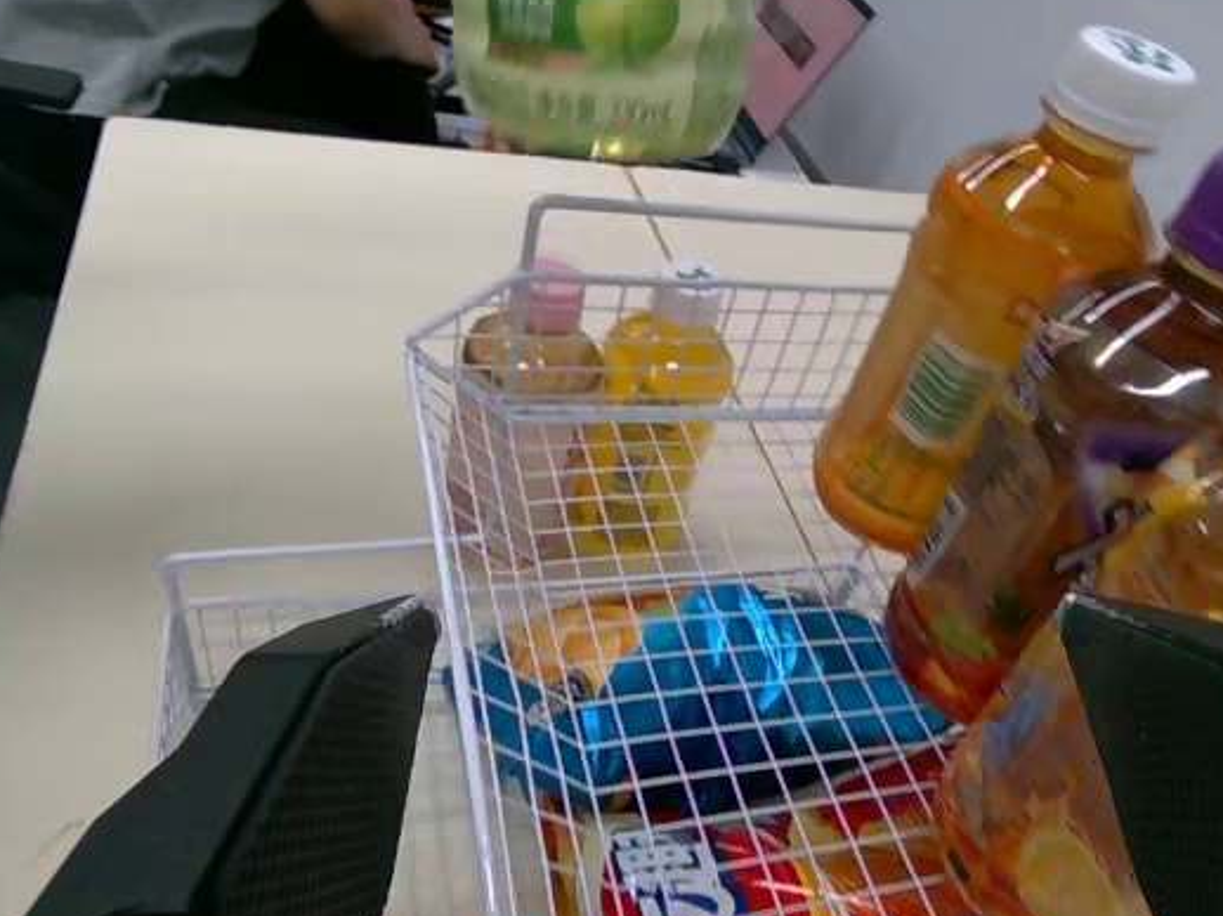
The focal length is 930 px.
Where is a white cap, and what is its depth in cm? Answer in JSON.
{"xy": [1117, 86], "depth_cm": 20.8}
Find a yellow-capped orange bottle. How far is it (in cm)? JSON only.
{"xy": [1035, 213], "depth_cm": 23.0}
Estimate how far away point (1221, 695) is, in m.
0.075
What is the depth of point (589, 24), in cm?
18.0
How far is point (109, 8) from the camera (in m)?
0.940
